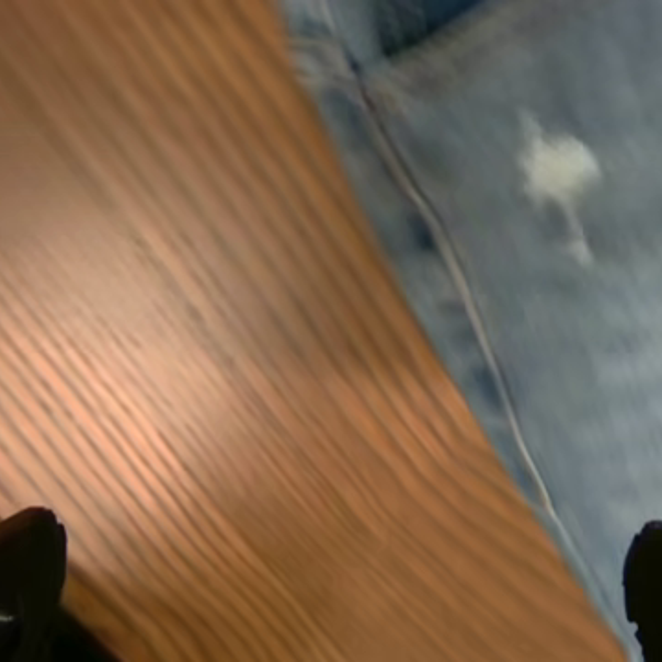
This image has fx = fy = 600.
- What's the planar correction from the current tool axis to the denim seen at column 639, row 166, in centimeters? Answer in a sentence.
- To center the denim seen at column 639, row 166 on the tool axis, the gripper moves 8.2 centimeters to the right and 4.1 centimeters up.
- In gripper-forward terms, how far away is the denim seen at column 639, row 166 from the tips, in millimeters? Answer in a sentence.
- The denim seen at column 639, row 166 lies ahead of the gripper tips, along the gripper axis, by 99 millimeters.
